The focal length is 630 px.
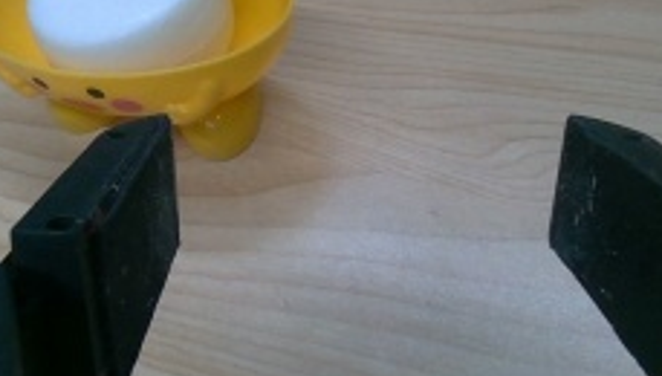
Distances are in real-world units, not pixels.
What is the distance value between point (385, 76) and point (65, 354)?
18.9cm

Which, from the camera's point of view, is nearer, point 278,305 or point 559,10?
point 278,305

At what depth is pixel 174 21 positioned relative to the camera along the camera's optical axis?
7.35 inches

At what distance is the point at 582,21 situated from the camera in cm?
24.6

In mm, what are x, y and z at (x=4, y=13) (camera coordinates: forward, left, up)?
(224, 121, 65)

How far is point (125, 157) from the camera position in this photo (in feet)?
0.277

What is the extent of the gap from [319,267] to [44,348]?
0.137 m

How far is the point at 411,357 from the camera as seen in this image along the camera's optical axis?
188 mm

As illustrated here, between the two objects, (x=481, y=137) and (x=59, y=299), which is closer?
(x=59, y=299)

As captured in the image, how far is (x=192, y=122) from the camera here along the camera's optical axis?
0.220 meters

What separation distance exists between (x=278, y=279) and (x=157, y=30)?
87 mm

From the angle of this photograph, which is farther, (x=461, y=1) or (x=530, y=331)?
(x=461, y=1)

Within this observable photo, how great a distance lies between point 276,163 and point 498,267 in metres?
0.084

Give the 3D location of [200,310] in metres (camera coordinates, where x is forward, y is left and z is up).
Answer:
(0.203, 0.041, -0.039)

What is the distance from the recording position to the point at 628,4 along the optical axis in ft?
0.812

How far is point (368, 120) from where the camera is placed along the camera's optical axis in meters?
0.233

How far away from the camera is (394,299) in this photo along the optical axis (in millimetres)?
197

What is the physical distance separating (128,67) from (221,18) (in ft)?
0.113

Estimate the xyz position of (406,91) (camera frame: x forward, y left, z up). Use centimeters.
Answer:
(23.8, -2.8, 3.7)

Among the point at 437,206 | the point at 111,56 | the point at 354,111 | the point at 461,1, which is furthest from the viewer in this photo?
the point at 461,1

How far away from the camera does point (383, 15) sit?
0.260 metres

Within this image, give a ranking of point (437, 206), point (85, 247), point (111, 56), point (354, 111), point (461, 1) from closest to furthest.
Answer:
point (85, 247)
point (111, 56)
point (437, 206)
point (354, 111)
point (461, 1)
